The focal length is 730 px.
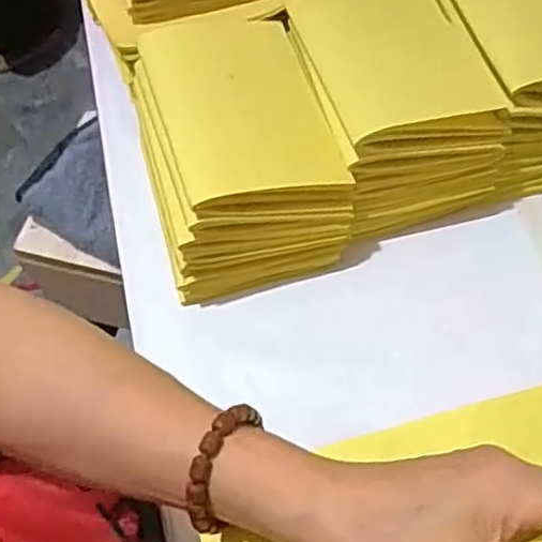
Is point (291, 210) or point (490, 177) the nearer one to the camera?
point (291, 210)

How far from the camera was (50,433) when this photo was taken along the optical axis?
0.31 metres

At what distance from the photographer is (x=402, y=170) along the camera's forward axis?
493mm

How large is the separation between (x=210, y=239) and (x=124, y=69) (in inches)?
7.27

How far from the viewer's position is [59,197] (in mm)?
809

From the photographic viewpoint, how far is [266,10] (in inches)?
22.09

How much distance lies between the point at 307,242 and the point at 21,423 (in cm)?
24.4

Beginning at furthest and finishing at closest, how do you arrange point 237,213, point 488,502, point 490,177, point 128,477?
1. point 490,177
2. point 237,213
3. point 128,477
4. point 488,502

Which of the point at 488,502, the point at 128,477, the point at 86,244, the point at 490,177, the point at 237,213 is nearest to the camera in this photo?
the point at 488,502

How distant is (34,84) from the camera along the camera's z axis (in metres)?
1.90

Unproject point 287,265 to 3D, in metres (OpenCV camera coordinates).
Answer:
(0.012, -0.004, 0.517)

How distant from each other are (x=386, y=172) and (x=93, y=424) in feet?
0.88

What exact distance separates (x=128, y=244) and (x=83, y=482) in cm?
46.3

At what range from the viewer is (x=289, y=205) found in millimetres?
468

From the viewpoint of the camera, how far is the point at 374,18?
545 millimetres

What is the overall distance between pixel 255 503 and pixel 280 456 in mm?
20

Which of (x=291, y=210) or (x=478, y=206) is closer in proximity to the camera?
(x=291, y=210)

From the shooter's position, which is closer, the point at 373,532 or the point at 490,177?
the point at 373,532

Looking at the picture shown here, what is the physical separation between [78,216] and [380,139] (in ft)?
1.49

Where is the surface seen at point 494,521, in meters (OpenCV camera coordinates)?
(0.080, 0.089, 0.260)

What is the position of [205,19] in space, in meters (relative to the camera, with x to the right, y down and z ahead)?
(-0.051, -0.194, 0.562)

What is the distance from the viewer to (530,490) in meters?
0.26

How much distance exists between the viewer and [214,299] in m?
0.53
